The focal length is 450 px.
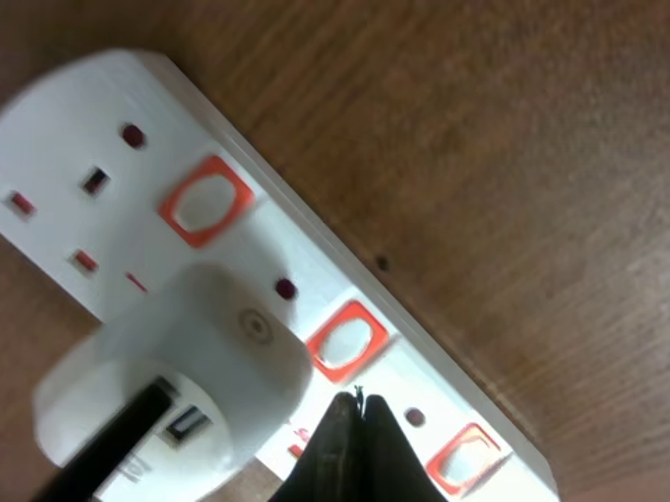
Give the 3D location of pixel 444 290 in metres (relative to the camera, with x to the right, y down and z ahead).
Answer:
(0.036, 0.013, 0.148)

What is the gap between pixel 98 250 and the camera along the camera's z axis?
13.4 centimetres

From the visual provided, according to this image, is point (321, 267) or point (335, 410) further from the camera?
point (321, 267)

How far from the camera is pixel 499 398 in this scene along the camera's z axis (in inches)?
6.26

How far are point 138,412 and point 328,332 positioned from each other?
0.054 m

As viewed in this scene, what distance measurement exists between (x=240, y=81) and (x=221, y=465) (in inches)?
4.12

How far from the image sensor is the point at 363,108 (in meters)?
0.133

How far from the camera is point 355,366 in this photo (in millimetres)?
134

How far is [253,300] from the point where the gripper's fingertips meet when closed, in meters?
0.040

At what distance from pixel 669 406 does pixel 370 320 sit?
112 mm

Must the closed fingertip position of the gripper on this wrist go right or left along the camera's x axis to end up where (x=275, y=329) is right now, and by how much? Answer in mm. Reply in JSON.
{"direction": "left", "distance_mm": 20}

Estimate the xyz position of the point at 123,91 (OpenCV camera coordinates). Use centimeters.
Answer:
(-5.4, -4.1, 11.9)

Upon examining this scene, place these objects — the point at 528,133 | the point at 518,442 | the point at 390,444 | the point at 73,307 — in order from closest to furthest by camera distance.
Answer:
the point at 390,444 < the point at 528,133 < the point at 518,442 < the point at 73,307

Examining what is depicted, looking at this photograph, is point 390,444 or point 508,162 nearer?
point 390,444

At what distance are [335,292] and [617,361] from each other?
0.100 metres

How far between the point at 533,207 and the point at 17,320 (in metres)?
0.196

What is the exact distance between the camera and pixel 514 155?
13.0 centimetres

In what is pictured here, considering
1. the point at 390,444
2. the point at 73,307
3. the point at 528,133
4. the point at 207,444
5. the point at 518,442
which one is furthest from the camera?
the point at 73,307

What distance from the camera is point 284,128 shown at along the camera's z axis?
0.139 meters

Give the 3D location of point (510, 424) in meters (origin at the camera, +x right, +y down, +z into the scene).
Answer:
(0.061, 0.061, 0.155)

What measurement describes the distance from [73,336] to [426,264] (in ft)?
0.461

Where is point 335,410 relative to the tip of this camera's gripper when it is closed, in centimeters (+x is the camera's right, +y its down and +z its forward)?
(-0.6, -0.5, -1.2)

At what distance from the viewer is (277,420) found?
108 mm

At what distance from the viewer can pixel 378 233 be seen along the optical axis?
5.72 inches

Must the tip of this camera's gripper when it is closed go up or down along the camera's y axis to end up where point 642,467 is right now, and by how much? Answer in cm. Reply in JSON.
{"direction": "down", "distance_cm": 4.6}

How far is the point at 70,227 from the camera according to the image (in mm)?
132

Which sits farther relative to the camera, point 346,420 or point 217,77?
point 217,77
